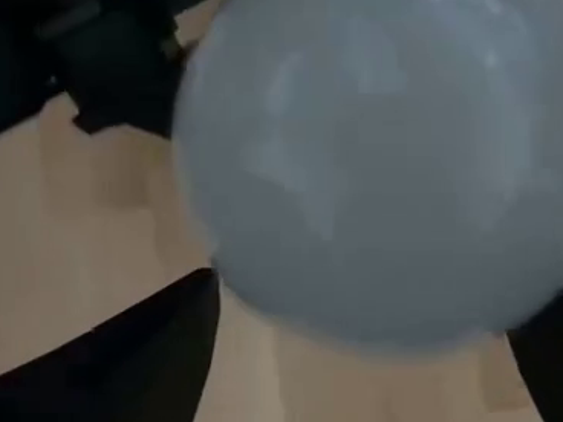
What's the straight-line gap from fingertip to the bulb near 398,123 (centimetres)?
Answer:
4.8 centimetres
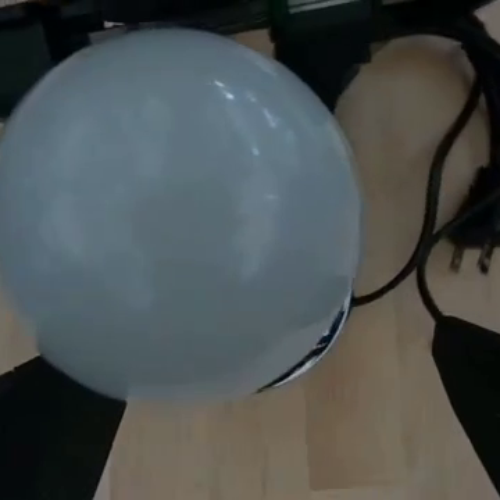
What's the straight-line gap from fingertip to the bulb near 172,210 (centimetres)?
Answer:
5.6 centimetres
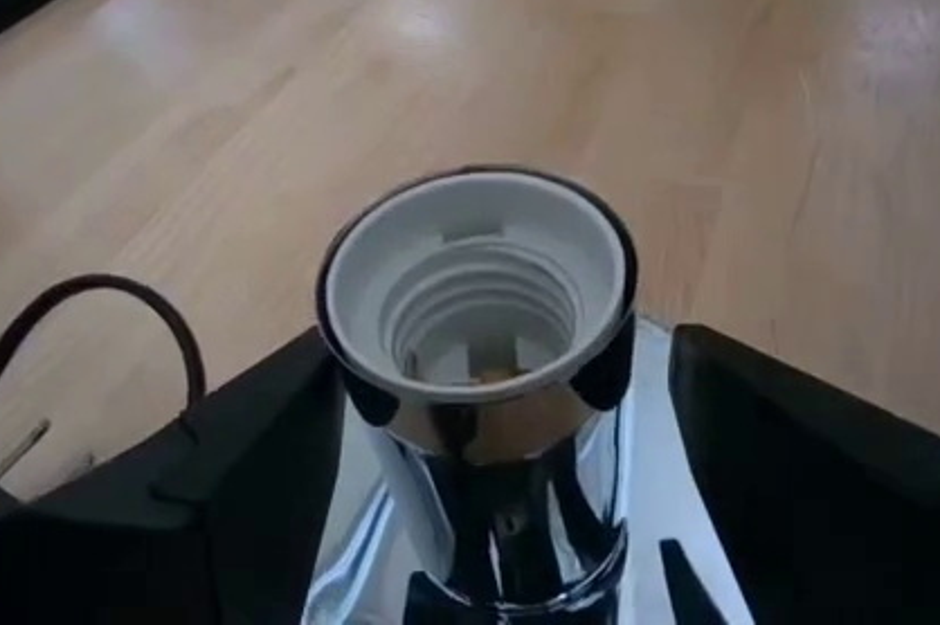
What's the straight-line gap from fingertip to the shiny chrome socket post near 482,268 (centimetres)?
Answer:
1.4 centimetres
